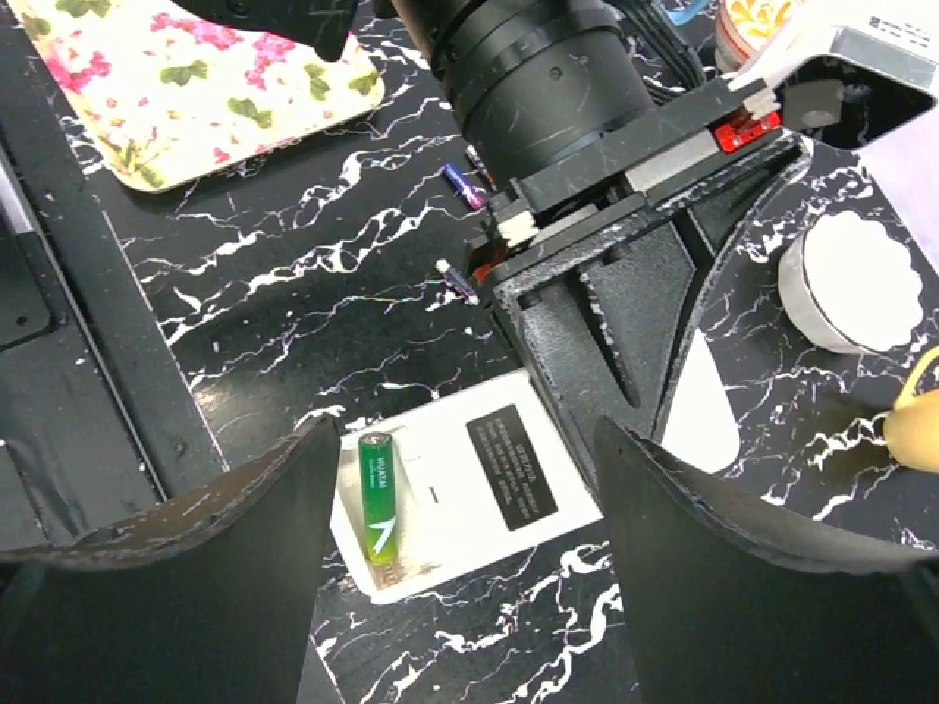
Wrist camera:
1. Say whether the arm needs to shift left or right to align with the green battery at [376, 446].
left
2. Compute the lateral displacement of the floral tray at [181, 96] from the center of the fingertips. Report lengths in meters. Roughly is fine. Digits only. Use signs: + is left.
+0.22
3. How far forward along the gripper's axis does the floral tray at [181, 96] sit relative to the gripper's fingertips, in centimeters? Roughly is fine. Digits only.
35
